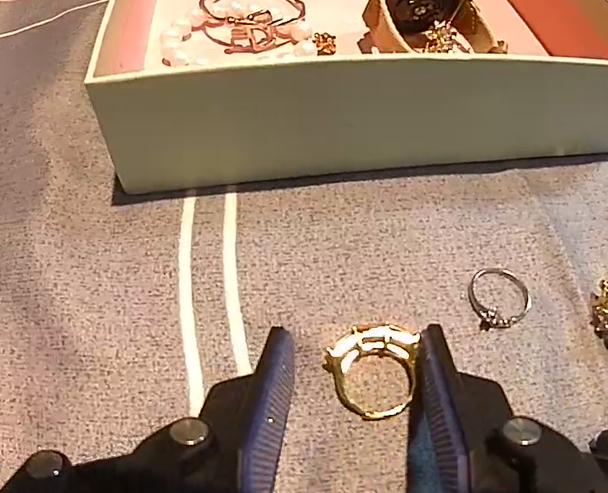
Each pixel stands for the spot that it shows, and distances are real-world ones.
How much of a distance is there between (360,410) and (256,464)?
4.7 centimetres

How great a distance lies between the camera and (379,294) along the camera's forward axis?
0.453 ft

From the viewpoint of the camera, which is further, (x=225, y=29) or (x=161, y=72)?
(x=225, y=29)

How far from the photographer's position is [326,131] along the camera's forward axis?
145 mm

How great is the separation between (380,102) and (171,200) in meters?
0.07

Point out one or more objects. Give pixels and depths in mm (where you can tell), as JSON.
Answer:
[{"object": "pearl bracelet", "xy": [231, 35]}, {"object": "gold ring", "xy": [371, 370]}, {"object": "cream box", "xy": [360, 119], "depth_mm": 142}, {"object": "thin silver ring", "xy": [498, 298]}]

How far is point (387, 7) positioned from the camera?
0.19m

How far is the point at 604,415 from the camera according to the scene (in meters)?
0.12

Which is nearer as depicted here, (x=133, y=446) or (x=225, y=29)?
(x=133, y=446)

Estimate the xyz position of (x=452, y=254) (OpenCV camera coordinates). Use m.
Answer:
(0.045, 0.003, 0.145)

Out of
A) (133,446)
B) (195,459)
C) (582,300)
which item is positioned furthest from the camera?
(582,300)

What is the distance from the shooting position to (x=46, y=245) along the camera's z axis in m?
0.14

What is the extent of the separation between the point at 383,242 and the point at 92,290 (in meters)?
0.09

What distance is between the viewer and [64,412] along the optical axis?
11.6 cm

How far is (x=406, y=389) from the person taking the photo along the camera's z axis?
122 millimetres

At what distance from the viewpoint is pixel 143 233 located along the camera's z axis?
0.481 ft

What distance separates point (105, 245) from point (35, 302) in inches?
1.13

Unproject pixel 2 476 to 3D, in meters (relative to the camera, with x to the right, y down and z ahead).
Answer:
(-0.082, 0.062, 0.104)
